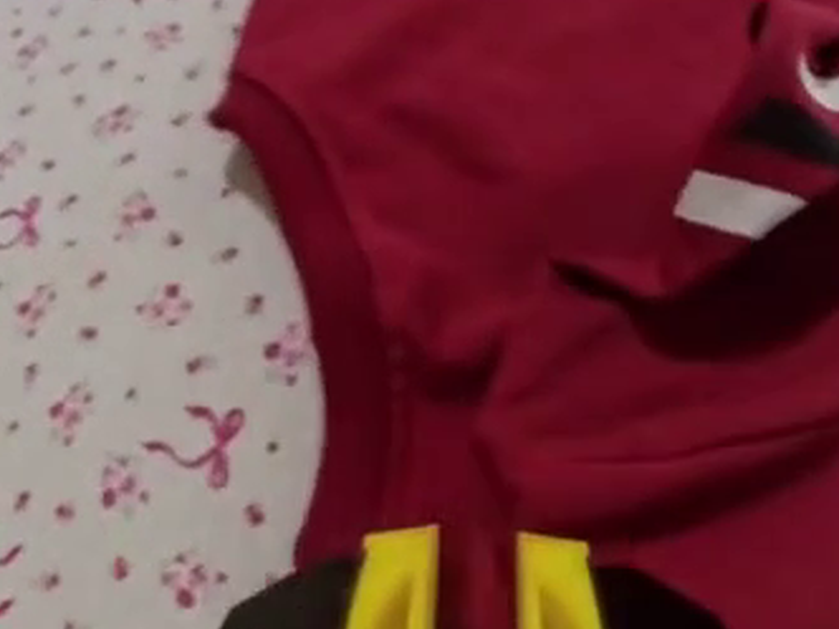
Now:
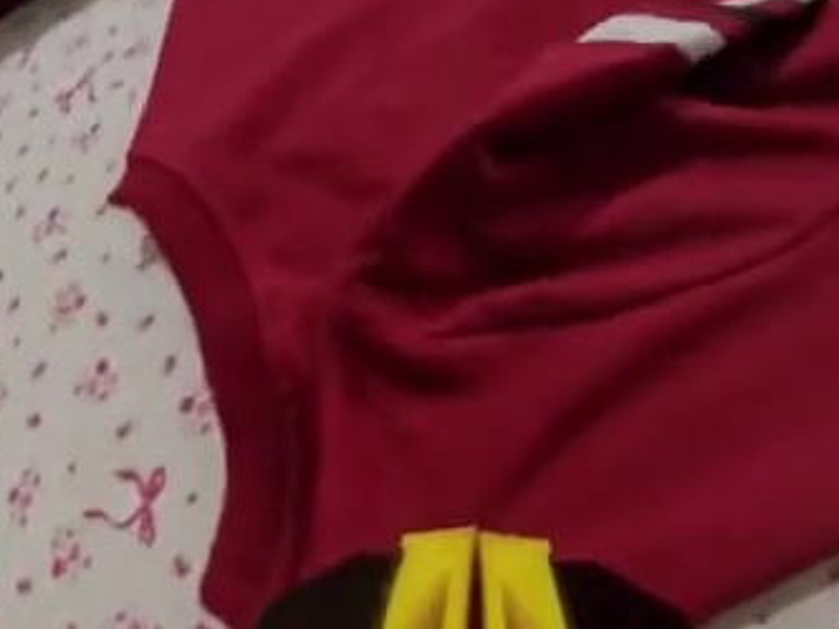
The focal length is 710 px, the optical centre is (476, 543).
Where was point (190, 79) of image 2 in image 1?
[297, 3]
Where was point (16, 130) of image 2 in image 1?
[76, 9]
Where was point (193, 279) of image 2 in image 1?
[296, 219]
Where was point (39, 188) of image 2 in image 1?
[102, 79]
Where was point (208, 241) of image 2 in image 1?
[314, 182]
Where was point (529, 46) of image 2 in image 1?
[647, 58]
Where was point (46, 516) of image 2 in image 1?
[96, 439]
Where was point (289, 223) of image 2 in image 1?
[399, 184]
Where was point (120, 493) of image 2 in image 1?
[188, 429]
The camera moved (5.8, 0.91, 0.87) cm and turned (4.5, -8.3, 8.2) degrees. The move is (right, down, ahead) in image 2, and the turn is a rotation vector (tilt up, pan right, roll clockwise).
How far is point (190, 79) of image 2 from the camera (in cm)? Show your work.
Same point in image 1: (297, 3)
Lens distortion: too large to triangulate
Estimated depth ≈ 25.9 cm
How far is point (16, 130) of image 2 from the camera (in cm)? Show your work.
Same point in image 1: (76, 9)
Lens distortion: too large to triangulate
Estimated depth ≈ 29.8 cm
